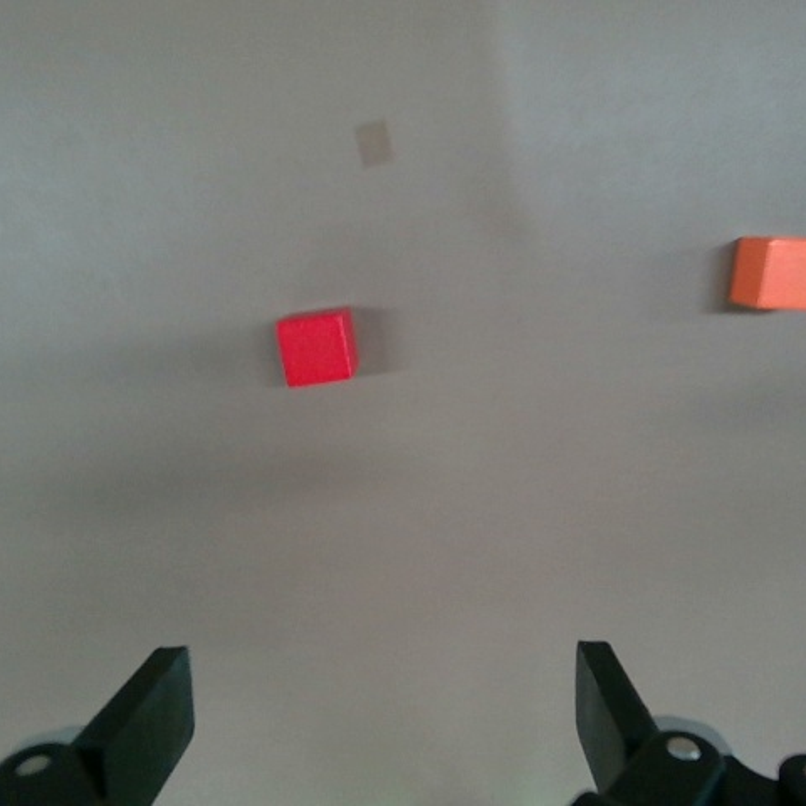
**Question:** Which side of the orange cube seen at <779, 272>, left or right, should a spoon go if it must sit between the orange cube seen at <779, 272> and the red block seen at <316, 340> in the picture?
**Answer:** Left

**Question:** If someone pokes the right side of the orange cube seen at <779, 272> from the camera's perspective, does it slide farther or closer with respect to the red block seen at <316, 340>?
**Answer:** Closer

